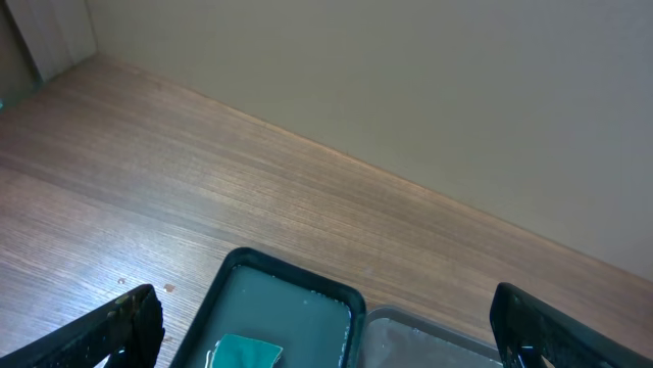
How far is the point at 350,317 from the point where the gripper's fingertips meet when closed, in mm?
371

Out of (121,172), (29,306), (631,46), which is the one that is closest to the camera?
(29,306)

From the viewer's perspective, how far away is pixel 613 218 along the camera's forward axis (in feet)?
1.854

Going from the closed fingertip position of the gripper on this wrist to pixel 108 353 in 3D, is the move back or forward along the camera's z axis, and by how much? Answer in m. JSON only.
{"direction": "back", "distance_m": 0.021}

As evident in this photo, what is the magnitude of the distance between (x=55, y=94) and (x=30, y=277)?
1.055 feet

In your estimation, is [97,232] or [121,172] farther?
[121,172]

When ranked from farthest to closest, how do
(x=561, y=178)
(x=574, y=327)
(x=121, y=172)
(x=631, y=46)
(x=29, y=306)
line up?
(x=561, y=178)
(x=121, y=172)
(x=631, y=46)
(x=29, y=306)
(x=574, y=327)

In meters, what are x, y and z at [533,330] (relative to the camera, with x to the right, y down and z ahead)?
(0.048, 0.034, 0.076)

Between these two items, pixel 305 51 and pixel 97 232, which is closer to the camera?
pixel 97 232

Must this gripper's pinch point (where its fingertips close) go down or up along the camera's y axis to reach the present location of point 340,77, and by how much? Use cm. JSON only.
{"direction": "up", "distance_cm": 20.4}

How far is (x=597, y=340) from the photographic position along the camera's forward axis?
63mm

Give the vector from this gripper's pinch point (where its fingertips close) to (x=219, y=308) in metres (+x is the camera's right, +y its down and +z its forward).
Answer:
(-0.129, 0.117, 0.306)

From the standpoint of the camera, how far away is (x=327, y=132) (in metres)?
0.610

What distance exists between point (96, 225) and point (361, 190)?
39.7 cm

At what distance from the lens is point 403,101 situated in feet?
1.723

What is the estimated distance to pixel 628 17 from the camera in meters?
0.375

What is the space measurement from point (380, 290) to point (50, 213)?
45.1cm

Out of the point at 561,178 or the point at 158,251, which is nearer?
the point at 158,251

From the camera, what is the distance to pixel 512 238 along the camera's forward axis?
610 mm

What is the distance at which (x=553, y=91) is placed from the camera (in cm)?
45.0

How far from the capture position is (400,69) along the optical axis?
0.489 metres

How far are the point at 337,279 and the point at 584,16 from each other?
0.446 meters

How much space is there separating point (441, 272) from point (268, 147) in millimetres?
356

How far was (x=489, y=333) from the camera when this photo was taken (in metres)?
0.480

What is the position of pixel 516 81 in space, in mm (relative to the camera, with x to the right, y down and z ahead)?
(263, -143, 455)

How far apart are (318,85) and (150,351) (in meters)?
0.502

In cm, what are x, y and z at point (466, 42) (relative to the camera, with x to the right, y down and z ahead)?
(18.7, -18.9, 43.8)
